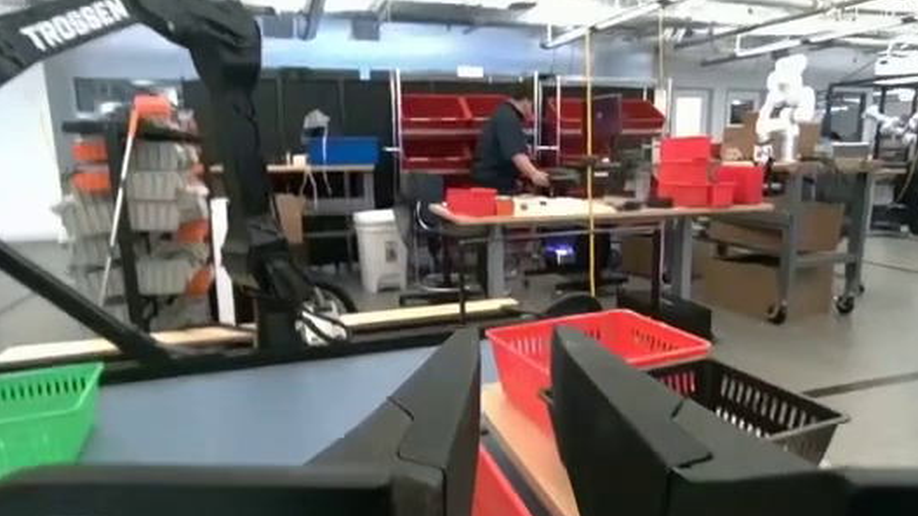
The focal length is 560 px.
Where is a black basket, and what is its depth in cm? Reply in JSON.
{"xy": [771, 412], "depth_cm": 37.5}
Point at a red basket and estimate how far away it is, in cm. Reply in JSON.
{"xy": [638, 337], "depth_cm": 50.3}
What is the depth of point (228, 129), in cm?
63.3
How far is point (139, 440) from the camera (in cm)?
49.4
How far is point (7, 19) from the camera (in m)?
0.467
